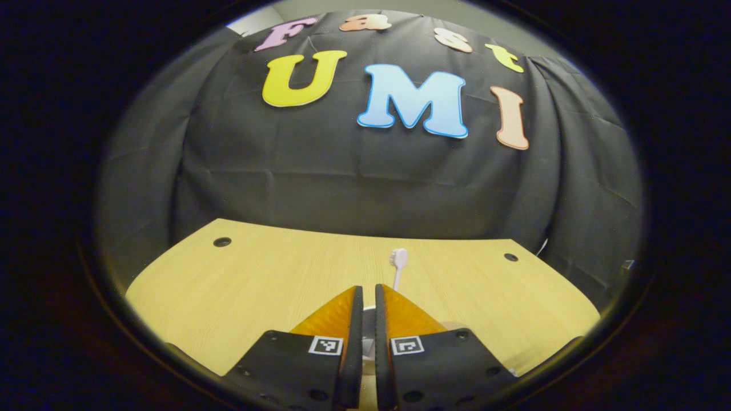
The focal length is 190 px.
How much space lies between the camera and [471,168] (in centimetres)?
63.1

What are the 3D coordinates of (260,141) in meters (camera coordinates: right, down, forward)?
(-0.422, -0.310, 0.590)

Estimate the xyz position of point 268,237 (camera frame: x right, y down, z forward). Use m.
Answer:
(-0.310, 0.098, 0.516)

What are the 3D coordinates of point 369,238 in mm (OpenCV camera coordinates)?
(11, 103, 591)

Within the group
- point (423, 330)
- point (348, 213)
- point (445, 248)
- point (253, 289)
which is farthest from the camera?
point (348, 213)

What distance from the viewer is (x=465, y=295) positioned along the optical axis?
319 mm

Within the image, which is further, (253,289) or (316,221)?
(316,221)

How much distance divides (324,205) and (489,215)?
0.705 m

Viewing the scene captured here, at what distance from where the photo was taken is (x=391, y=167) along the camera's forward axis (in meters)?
0.634

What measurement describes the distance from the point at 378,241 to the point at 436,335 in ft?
1.678

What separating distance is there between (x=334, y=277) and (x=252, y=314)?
0.673 ft

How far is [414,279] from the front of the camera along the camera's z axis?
0.386m

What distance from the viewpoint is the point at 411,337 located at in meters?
0.066

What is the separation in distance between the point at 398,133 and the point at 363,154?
0.528 feet

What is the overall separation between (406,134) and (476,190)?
0.383 metres

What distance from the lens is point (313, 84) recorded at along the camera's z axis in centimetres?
55.1

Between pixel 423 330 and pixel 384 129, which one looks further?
pixel 384 129

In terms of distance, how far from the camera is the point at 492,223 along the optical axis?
2.256ft

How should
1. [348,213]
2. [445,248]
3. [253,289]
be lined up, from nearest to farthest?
[253,289]
[445,248]
[348,213]

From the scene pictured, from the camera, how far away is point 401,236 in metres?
0.680

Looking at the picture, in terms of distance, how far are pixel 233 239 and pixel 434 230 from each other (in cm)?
72.2

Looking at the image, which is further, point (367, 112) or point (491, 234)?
point (491, 234)

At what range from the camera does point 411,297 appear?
12.72 inches
